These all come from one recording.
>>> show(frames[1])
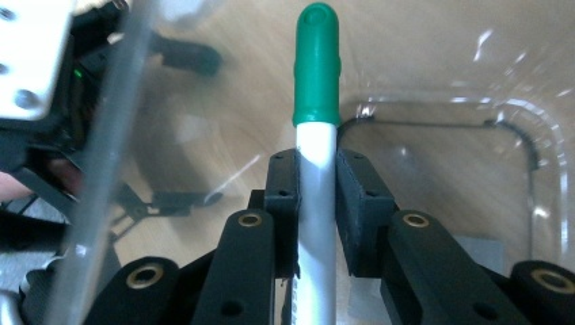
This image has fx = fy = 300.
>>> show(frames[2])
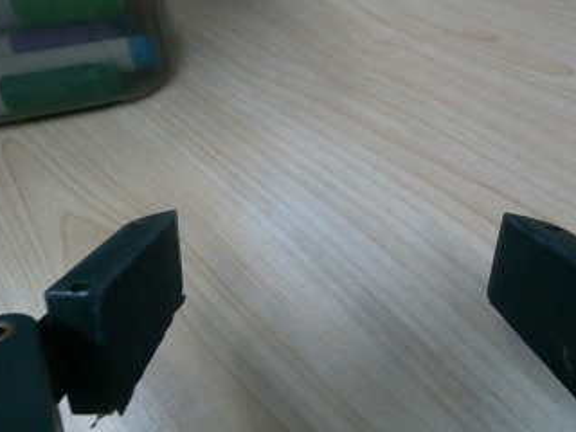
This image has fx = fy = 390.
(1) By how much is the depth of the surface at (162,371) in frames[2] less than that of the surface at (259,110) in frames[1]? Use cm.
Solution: 8.7 cm
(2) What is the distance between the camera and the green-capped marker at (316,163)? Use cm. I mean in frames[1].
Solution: 9.3 cm
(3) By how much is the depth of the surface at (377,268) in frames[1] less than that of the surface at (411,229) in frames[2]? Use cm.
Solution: 6.9 cm
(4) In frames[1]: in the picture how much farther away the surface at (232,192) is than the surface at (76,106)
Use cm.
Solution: 4.9 cm
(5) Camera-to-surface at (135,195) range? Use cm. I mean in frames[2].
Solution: 15.7 cm
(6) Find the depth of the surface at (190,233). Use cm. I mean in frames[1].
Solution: 20.4 cm
